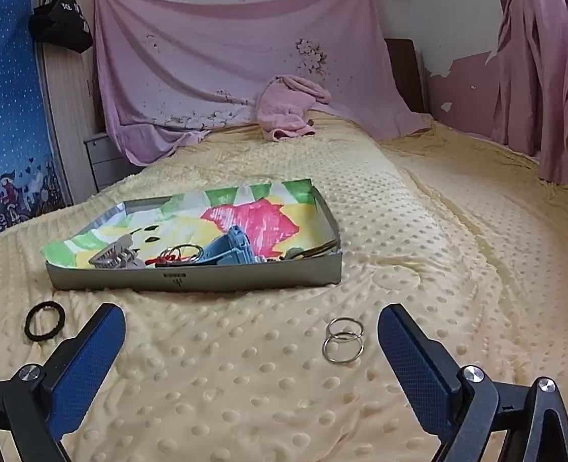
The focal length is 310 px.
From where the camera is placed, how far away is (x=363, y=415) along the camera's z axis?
6.52 inches

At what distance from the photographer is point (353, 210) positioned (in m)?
0.46

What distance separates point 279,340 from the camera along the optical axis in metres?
0.23

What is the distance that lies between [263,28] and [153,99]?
2.455ft

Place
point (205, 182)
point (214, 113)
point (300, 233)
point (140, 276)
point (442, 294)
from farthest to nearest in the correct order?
1. point (214, 113)
2. point (205, 182)
3. point (300, 233)
4. point (140, 276)
5. point (442, 294)

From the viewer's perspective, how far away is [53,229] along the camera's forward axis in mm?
446

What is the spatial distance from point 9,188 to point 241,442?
1.20 metres

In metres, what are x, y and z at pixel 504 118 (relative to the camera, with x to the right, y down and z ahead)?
(0.776, -0.370, 0.826)

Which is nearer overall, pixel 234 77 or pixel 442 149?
pixel 442 149

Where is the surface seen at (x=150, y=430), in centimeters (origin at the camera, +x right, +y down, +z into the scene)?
(-7.7, 12.3, 14.8)

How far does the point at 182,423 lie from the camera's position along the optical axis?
0.511 feet

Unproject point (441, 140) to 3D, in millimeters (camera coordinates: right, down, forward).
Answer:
(660, -360, 1133)

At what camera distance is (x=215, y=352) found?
8.61 inches

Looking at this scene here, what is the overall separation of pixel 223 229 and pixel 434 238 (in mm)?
297

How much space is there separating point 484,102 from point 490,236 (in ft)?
3.09

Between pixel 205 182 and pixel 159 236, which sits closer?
pixel 159 236

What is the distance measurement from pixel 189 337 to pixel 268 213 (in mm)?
280

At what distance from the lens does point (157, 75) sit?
1448 millimetres

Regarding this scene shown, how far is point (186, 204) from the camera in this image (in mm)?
512

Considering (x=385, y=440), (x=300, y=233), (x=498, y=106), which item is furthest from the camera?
(x=498, y=106)

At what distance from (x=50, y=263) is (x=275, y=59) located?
1.62 m

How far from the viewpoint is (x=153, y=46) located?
56.89 inches

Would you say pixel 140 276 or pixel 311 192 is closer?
pixel 140 276
